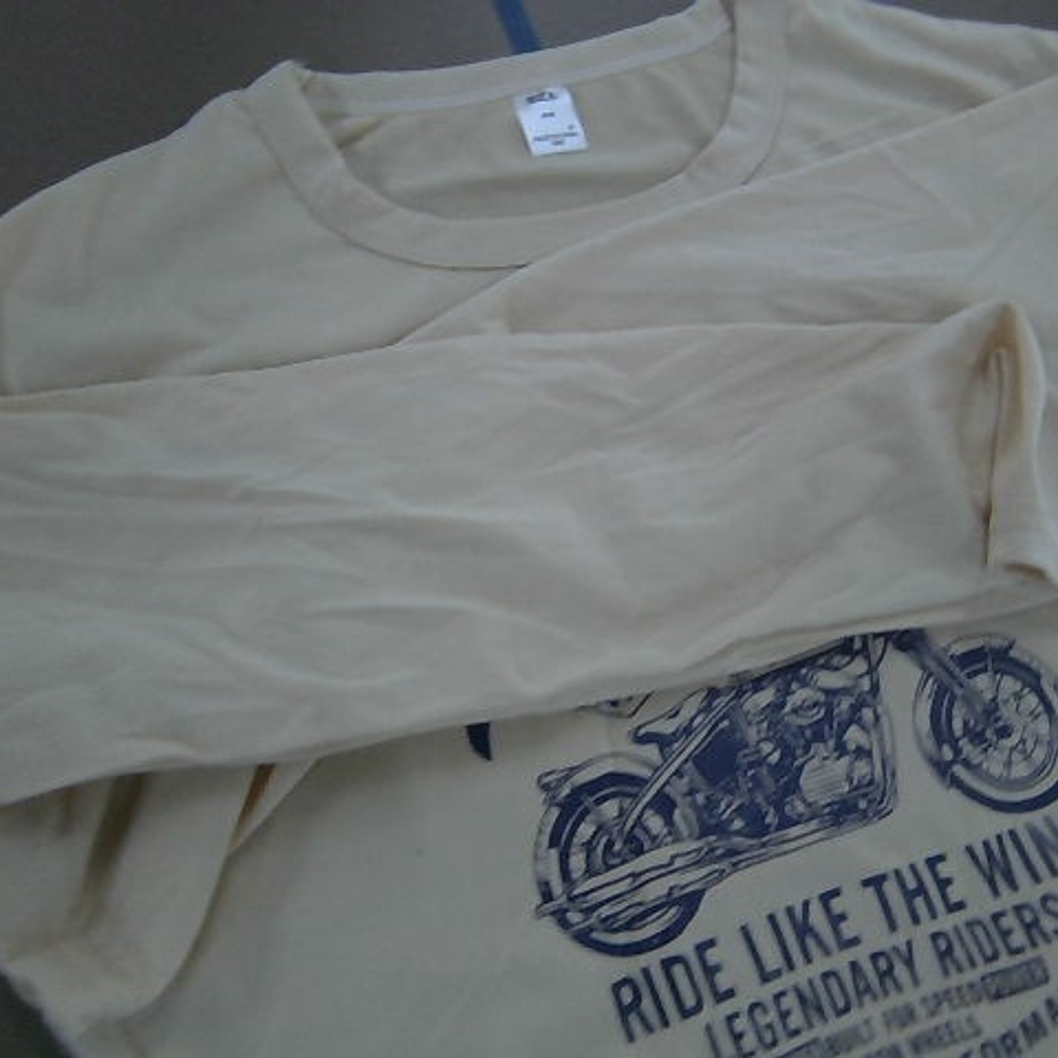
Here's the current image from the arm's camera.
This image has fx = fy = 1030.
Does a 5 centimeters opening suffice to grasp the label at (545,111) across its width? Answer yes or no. yes
